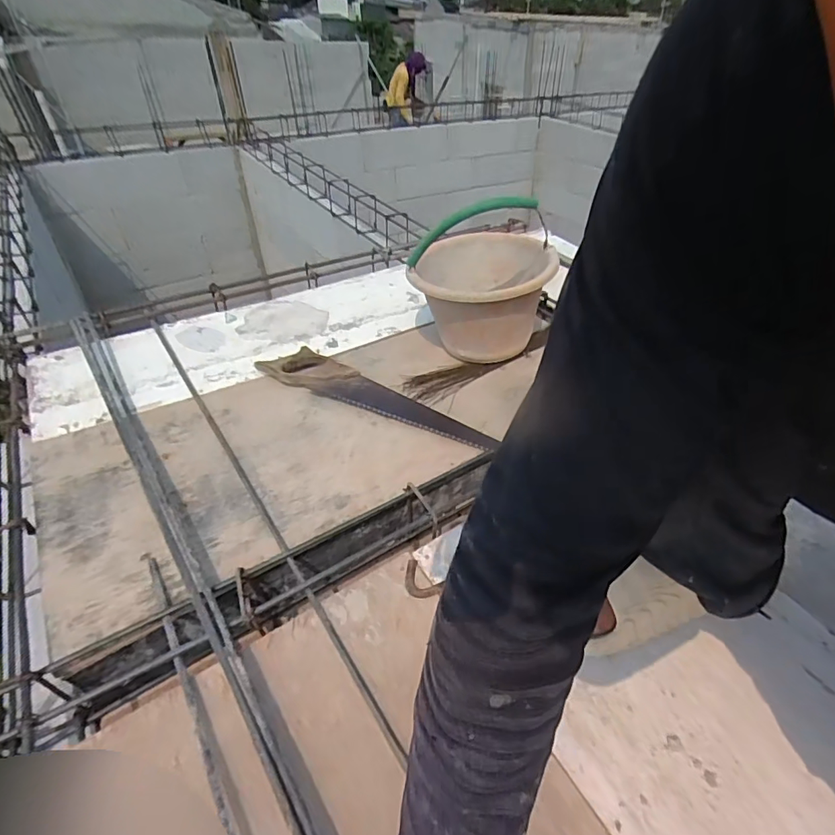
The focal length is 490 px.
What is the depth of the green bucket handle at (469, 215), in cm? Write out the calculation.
Edges: (407, 260), (540, 210)
Real size ≈ 21.5 cm
Size in the image = √((540 - 407)² + (260 - 210)²) = 142 px
Distance from the camera = focal length × real size / size in the image = 490 × 21.5 / 142 = 74.2 cm
